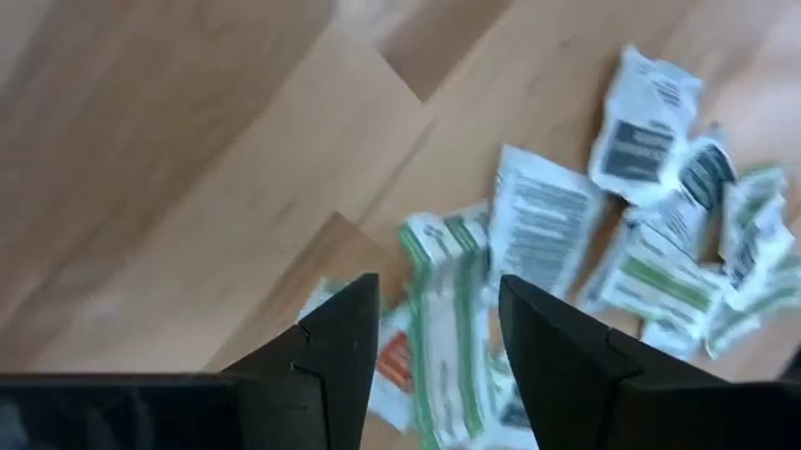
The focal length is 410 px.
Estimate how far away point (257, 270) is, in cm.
10.8
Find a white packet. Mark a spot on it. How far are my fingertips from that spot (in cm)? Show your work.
Where the fingertips would meet: pixel (441, 298), depth ~ 11.0 cm
White packet: pixel (655, 89), depth ~ 15.0 cm
Forward = object depth - fingertip depth = 15.0 - 11.0 = 4.0 cm
Right of the fingertips ~ 8.4 cm
Down from the fingertips ~ -7.1 cm
Total distance = sqrt(forward**2 + right**2 + down**2) = sqrt(4.0**2 + 8.4**2 + (-7.1)**2) = 11.7 cm
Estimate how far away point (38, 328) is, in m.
0.09
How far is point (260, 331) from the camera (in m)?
0.11
